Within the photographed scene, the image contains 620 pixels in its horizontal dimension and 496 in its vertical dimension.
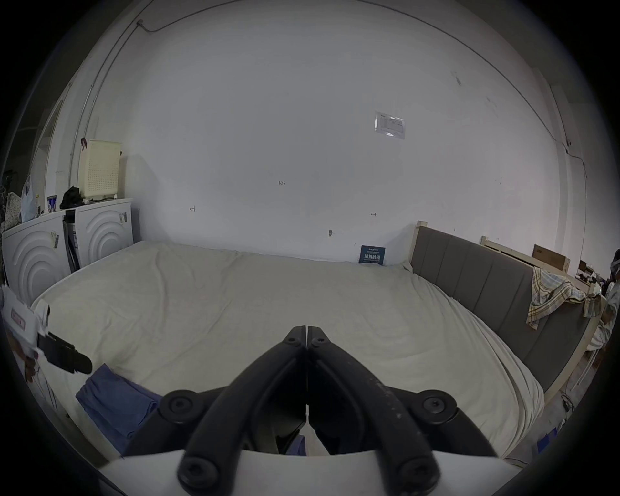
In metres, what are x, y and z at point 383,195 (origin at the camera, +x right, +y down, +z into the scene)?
(0.481, -0.350, 1.108)

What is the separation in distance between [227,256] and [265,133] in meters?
0.799

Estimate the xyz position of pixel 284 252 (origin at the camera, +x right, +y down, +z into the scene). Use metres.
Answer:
(-0.167, 0.022, 1.193)

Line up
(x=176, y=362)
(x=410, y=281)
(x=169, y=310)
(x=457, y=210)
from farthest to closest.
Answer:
(x=457, y=210) → (x=410, y=281) → (x=169, y=310) → (x=176, y=362)

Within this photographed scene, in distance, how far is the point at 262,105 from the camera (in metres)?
0.937

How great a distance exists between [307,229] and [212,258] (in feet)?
1.967

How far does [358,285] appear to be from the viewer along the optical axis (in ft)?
2.703

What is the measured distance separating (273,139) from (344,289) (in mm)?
969

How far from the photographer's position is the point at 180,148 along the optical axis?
38.76 inches

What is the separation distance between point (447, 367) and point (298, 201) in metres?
1.088

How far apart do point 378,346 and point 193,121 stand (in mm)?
1653

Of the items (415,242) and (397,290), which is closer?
(397,290)

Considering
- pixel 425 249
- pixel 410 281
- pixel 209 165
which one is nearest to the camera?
pixel 410 281

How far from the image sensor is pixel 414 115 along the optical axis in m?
0.949

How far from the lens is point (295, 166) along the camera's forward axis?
1057 mm

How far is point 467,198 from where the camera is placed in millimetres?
1103

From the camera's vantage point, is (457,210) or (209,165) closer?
(209,165)

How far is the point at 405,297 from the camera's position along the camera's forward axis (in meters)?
0.722

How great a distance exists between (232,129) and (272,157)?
14.27 inches

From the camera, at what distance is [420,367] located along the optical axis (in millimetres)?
359

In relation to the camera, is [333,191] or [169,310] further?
[333,191]

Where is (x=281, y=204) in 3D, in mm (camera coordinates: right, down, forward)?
(-181, -276, 1117)

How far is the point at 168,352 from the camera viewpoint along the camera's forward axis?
314 mm
